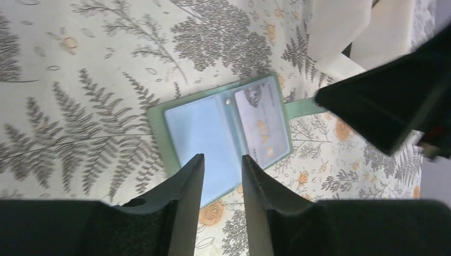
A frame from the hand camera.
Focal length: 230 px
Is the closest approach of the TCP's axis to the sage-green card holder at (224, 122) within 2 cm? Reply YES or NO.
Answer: NO
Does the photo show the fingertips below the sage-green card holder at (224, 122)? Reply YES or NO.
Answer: YES.
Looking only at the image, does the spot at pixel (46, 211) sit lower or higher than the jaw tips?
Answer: In the image, the spot at pixel (46, 211) appears lower than the jaw tips.
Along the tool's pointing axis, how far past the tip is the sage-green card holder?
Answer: 6.9 cm more.
